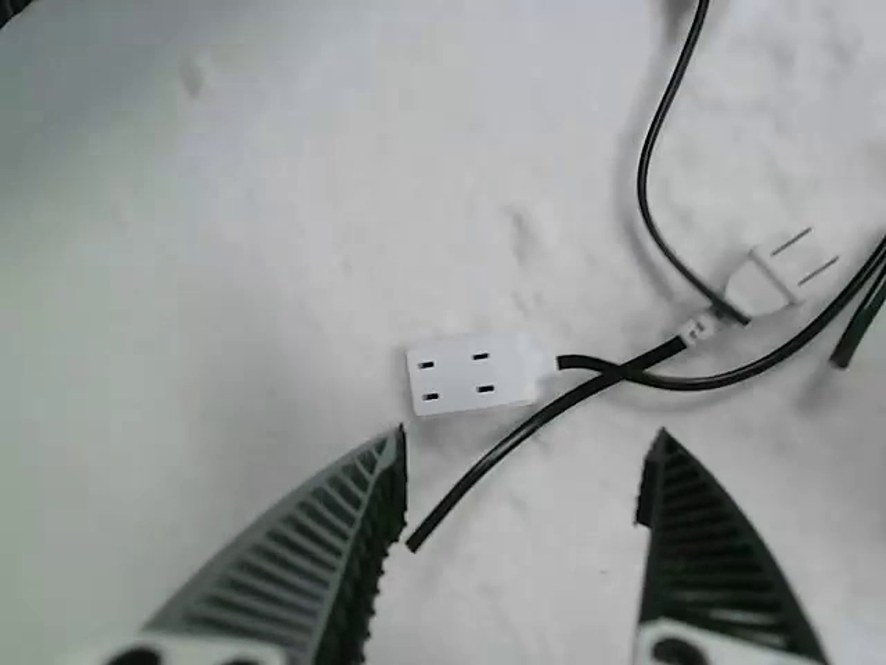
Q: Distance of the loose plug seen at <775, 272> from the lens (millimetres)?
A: 210 mm
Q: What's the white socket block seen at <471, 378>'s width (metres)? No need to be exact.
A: 0.03 m
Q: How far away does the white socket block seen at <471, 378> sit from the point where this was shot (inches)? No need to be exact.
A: 9 in
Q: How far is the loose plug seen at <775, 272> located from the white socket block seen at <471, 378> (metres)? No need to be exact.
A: 0.11 m
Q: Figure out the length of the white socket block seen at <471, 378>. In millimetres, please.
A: 56 mm
